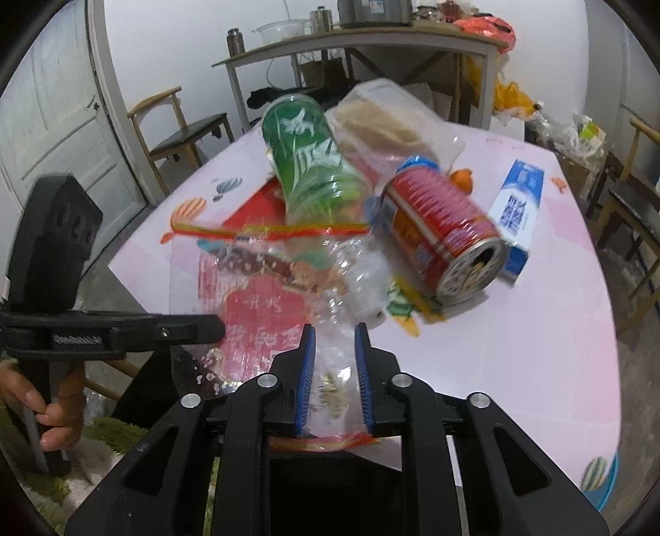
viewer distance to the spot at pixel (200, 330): 12.8 cm
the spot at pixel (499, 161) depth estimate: 30.7 cm
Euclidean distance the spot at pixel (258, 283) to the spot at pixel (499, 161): 38.3 cm
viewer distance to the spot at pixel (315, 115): 20.3 cm
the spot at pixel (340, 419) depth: 11.8 cm
